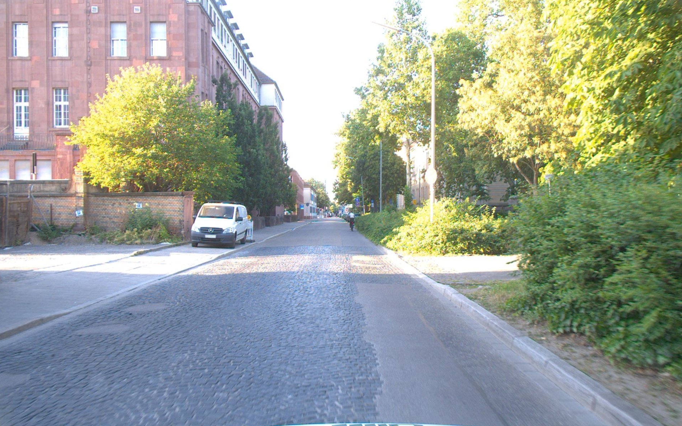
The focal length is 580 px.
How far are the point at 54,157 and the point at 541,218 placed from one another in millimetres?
35693

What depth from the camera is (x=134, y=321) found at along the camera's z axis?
8439 mm

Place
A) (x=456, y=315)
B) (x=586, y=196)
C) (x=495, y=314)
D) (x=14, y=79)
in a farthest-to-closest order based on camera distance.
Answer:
1. (x=14, y=79)
2. (x=456, y=315)
3. (x=495, y=314)
4. (x=586, y=196)

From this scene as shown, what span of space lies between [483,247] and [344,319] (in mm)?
13440

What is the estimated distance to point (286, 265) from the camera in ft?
53.5

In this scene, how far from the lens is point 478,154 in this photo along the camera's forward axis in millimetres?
31313

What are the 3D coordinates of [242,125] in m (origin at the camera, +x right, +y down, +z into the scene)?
(-7.28, -6.16, 42.98)

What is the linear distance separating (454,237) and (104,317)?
561 inches

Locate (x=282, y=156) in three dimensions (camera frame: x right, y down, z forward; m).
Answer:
(-6.97, -6.42, 69.32)

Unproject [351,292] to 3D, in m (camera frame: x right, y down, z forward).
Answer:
(0.20, 1.38, 10.63)

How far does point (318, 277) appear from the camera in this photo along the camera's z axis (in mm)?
13098

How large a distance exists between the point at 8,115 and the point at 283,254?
2799 cm

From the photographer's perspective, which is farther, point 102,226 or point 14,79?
point 14,79

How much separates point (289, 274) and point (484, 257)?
6.90 m

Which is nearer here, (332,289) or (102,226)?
(332,289)

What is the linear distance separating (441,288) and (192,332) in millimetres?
5571

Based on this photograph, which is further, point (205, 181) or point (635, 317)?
point (205, 181)

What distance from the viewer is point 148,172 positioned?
27074 mm

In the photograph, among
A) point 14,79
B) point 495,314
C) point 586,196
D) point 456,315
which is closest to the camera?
point 586,196

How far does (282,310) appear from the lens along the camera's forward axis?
8.73m

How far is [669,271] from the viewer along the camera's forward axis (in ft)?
17.5

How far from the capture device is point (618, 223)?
5.96m

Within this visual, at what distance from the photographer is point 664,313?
5.35 metres
